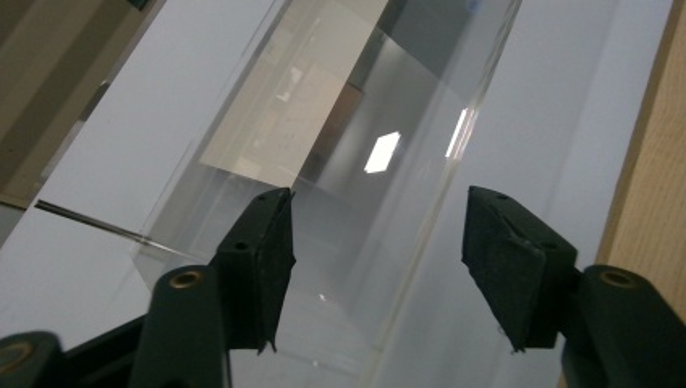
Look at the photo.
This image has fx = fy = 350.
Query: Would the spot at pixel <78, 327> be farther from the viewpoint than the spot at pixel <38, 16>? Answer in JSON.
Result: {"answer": false}
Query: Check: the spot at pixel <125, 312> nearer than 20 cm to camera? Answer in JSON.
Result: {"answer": false}
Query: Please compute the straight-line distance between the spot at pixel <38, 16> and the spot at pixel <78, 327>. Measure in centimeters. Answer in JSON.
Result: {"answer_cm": 129.3}
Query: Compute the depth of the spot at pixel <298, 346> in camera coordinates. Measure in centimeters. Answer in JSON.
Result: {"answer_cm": 17.1}
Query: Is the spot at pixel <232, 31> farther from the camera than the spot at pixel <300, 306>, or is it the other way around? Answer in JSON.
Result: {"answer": "spot at pixel <232, 31>"}
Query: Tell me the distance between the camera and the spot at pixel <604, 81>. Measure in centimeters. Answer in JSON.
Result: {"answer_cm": 15.6}
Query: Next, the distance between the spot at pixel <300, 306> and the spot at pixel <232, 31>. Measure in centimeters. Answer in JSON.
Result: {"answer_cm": 26.9}
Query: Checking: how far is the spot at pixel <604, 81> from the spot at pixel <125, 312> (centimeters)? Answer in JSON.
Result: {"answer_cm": 31.2}
